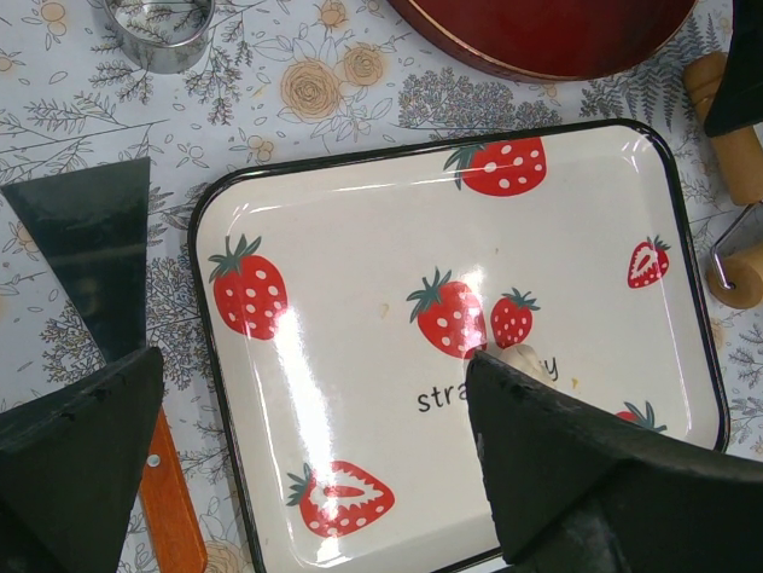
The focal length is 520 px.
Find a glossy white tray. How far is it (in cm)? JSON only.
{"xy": [534, 214], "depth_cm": 36.3}
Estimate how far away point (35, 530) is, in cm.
8.2
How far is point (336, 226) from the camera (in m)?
0.328
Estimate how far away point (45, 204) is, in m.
0.292
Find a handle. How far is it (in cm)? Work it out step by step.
Location: (174, 531)
Edge pixels: (142, 504), (188, 492)
Size in pixels = √((188 - 142)² + (504 - 492)²) = 48 px
Physical size ≈ 2.5 cm
Depth = focal length · physical size / size in pixels = 520 · 2.5 / 48 = 27.1 cm
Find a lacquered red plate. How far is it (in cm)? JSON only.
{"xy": [523, 39], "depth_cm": 36.7}
